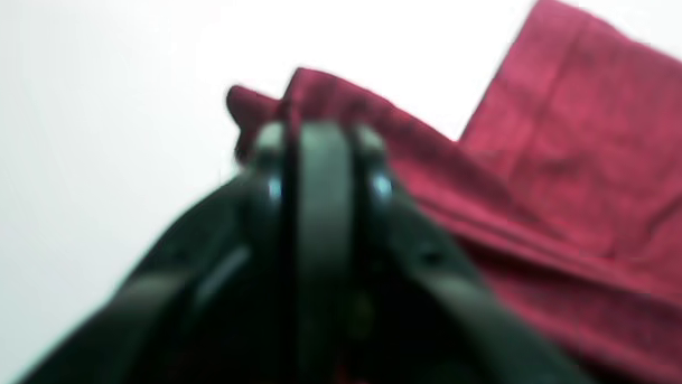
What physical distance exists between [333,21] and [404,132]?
57 millimetres

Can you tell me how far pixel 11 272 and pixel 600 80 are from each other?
0.223 meters

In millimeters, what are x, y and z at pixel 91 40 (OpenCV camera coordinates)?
(-97, -59, 232)

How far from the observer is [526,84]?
23.6 centimetres

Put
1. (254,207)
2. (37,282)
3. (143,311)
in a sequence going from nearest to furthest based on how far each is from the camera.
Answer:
(143,311) < (254,207) < (37,282)

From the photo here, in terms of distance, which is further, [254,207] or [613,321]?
[613,321]

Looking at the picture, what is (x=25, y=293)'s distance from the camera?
0.191m

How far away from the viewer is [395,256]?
0.302 feet

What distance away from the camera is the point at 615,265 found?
20.4 centimetres

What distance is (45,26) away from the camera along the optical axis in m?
0.233

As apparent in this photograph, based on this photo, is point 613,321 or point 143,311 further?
point 613,321

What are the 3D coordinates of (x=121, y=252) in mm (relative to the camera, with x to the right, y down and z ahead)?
(-73, 20, 198)

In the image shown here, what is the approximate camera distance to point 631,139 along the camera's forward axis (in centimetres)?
22.7

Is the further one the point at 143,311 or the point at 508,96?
the point at 508,96

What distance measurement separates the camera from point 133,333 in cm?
6.9

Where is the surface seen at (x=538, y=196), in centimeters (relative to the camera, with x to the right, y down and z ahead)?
(6.7, 0.2, 21.4)

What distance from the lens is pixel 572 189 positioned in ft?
0.710

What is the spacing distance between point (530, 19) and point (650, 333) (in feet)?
0.416

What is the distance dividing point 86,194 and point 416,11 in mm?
144

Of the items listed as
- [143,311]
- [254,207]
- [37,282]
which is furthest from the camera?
[37,282]

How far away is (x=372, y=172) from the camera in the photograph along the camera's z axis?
0.349 ft

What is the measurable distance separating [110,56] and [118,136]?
0.116 ft
